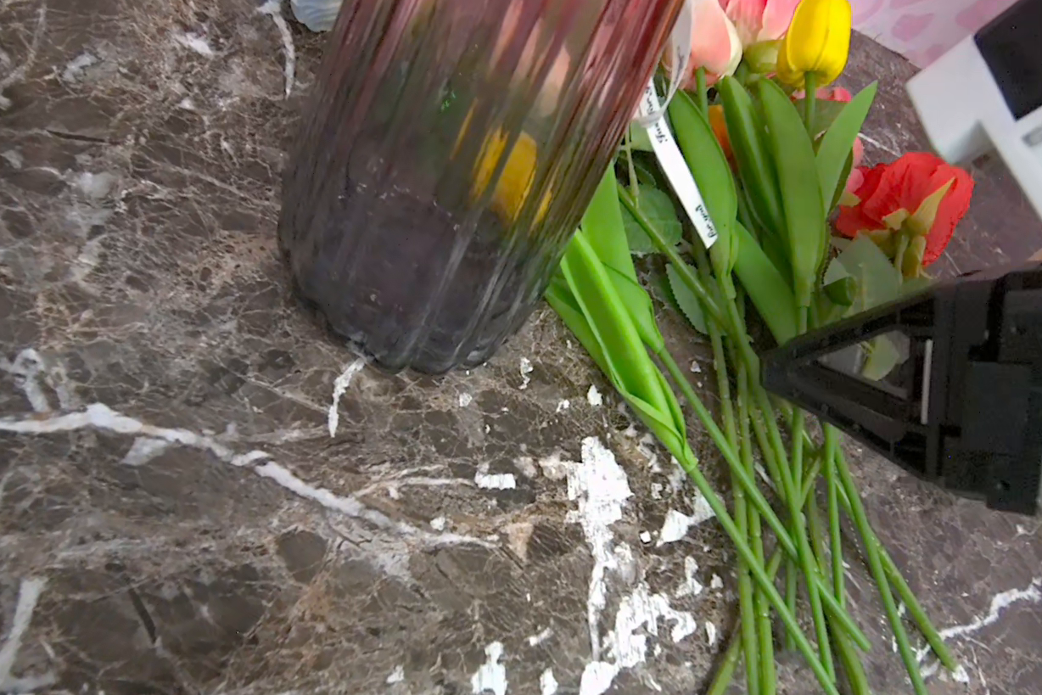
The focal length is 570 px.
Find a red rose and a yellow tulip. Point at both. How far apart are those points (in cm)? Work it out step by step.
Red rose: at (904, 182), depth ~ 38.0 cm
Yellow tulip: at (819, 30), depth ~ 30.0 cm
Offset across the image ~ 11.0 cm
Depth offset = 38.0 - 30.0 = 8.0 cm
Distance = sqrt(offset across the image**2 + depth offset**2) = sqrt(11.0**2 + 8.0**2) = 13.6 cm
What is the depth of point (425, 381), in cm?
23.7
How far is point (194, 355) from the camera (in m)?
0.204
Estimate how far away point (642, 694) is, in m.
0.234
